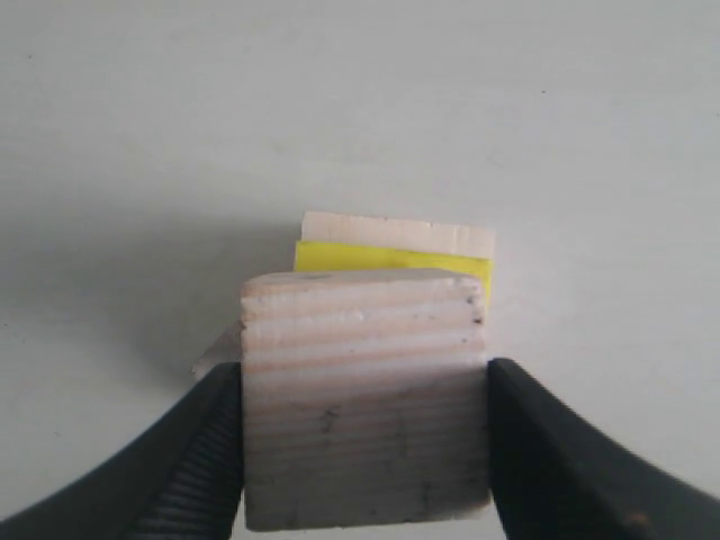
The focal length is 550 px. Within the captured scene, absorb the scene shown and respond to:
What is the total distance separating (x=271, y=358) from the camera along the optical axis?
10.6cm

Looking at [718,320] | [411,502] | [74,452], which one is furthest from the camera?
[74,452]

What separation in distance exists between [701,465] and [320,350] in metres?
0.28

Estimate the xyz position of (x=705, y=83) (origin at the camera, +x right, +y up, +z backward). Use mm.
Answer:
(186, 88, -300)

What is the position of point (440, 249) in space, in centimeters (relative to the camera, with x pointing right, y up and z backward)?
(3.4, 0.0, -22.8)

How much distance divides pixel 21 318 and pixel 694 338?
38.2 centimetres

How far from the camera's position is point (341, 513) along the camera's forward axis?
2.58 inches

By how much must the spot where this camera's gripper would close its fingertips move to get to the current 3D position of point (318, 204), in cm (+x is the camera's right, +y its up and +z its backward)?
(-2.4, 5.9, -19.9)

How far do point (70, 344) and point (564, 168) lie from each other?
0.994ft

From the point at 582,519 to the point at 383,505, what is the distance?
0.03 meters

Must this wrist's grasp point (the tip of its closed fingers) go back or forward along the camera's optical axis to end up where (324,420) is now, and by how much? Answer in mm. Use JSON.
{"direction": "back", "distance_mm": 29}

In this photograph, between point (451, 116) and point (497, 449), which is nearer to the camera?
point (497, 449)

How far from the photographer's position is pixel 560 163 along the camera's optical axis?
0.31m

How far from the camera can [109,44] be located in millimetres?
336

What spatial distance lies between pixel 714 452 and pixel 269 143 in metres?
0.29

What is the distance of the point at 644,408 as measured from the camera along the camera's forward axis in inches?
11.70

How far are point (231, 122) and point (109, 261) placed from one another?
0.11m

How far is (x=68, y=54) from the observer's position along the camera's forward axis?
0.34 m

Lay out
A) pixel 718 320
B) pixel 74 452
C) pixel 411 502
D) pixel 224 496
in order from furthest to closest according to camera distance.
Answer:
1. pixel 74 452
2. pixel 718 320
3. pixel 224 496
4. pixel 411 502

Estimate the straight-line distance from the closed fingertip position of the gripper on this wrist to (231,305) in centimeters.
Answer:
21.6

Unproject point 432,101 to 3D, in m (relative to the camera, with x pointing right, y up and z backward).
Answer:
(0.042, 0.083, -0.315)

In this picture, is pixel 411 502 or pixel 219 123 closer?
pixel 411 502

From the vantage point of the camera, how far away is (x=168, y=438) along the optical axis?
0.09 metres

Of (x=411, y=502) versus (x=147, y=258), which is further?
(x=147, y=258)

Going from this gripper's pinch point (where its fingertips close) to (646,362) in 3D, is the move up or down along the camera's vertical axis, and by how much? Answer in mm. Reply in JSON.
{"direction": "down", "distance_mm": 27}

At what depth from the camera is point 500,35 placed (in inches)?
12.29

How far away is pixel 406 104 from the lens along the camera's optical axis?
31.6 cm
